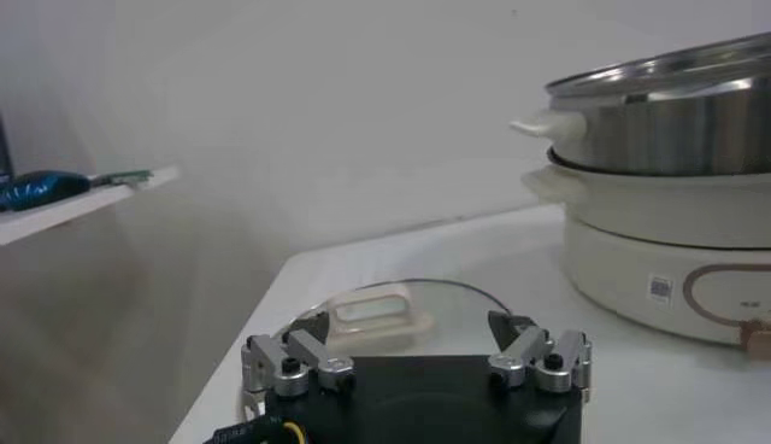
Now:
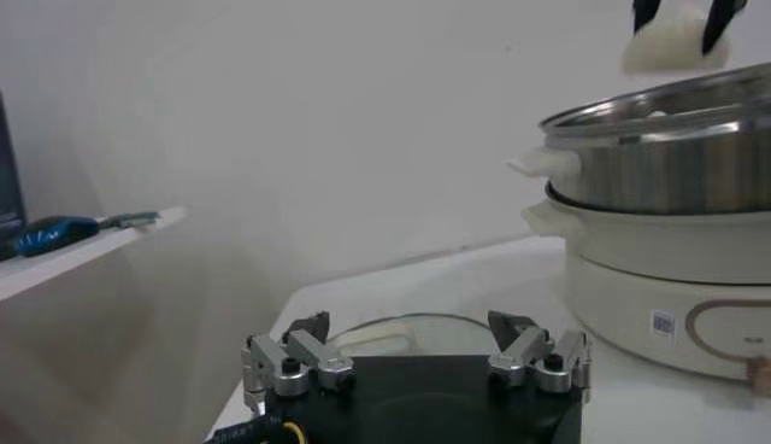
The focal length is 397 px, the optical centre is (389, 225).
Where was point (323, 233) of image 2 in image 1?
[319, 198]
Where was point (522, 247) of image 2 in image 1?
[519, 218]
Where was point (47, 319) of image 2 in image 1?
[40, 278]
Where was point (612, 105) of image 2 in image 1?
[620, 71]
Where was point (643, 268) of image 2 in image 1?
[644, 232]
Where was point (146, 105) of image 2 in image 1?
[137, 60]
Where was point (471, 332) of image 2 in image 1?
[470, 298]
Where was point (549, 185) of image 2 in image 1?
[552, 149]
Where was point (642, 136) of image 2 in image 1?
[650, 95]
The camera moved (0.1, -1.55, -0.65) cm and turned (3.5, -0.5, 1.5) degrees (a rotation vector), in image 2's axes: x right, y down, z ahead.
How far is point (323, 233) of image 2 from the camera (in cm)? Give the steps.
Match in image 1: (319, 198)
Lens distortion: small
Without the rotation = (319, 198) rotated by (-3.5, 0.5, -1.5) degrees = (322, 224)
Shift in y = 224 - 233 = -9 px, too small to triangulate
Depth by eye ≈ 74.3 cm
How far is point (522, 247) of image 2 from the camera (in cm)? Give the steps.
Match in image 1: (519, 218)
Lens distortion: small
Without the rotation = (519, 218) rotated by (-3.5, 0.5, -1.5) degrees = (523, 239)
Shift in y = 239 - 247 = -8 px, too small to triangulate
Depth by eye ≈ 68.3 cm
